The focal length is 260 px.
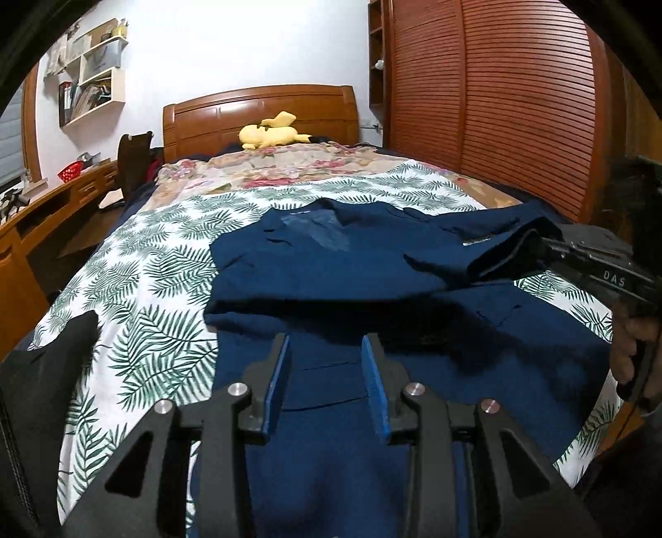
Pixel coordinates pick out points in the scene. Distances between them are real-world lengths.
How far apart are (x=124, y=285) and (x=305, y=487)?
0.46 meters

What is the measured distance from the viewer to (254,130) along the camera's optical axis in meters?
1.40

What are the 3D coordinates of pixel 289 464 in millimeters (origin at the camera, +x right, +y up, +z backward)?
(-31, -149, -158)

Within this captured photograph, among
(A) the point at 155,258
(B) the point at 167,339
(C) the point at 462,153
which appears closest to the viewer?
(B) the point at 167,339

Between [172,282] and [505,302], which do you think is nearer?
[505,302]

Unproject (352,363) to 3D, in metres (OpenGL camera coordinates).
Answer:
(0.025, -0.090, -0.251)

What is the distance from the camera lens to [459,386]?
210 millimetres

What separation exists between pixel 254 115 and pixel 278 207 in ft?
4.20

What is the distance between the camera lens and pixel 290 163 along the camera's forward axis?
1303 millimetres

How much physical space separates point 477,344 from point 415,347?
0.248 feet

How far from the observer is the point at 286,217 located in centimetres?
58.2

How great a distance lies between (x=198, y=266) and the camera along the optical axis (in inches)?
16.86

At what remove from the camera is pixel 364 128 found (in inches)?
73.54

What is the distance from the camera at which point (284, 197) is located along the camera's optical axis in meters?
0.75

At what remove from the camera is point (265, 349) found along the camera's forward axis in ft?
0.87

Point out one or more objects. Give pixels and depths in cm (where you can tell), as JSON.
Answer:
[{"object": "bed", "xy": [137, 265], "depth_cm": 43.1}, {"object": "yellow plush toy", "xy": [271, 133], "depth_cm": 143.1}, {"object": "black garment", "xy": [46, 372]}]

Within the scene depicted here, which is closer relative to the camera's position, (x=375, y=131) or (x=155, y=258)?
(x=155, y=258)

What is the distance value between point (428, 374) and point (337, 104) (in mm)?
1987
